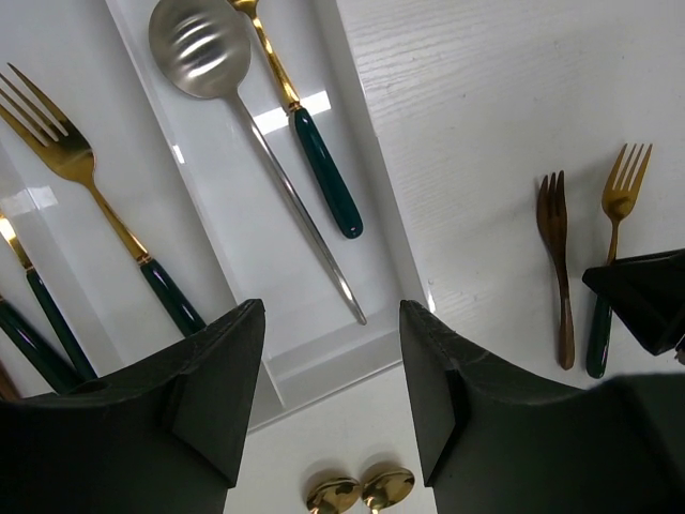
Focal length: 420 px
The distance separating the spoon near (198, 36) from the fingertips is 6.0 inches.
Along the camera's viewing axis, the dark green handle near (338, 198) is 9.8 inches out.
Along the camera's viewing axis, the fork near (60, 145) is 8.4 inches out.
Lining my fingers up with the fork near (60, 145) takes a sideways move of 5.5 inches left.
